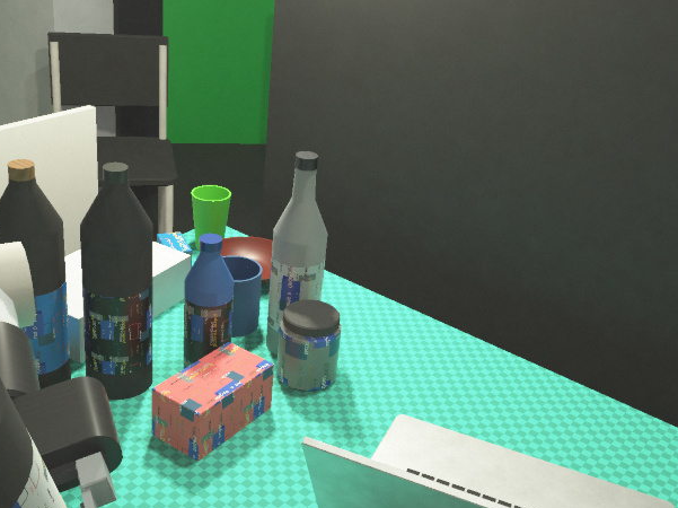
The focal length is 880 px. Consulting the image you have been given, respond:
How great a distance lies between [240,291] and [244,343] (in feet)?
0.264

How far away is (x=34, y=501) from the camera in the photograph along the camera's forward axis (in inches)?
16.25

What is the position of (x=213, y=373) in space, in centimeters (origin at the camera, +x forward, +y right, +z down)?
(111.4, -15.8, 15.0)

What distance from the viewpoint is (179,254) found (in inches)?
54.44

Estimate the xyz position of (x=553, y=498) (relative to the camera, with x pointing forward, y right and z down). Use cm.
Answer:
(105.4, 25.6, 29.2)

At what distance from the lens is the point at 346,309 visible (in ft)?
4.671

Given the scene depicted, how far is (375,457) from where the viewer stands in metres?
1.089

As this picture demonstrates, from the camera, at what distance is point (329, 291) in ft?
4.825

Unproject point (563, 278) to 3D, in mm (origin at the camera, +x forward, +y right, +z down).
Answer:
(1428, 364, 39)

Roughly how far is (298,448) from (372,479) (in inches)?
12.69

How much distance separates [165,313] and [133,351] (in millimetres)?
227

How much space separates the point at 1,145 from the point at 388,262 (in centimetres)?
75.6

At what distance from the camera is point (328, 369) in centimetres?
120.9

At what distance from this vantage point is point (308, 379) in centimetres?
120.2

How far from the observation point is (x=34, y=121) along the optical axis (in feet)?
5.565

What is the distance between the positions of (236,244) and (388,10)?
474 millimetres

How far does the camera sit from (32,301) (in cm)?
67.1

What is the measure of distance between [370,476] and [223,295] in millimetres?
426
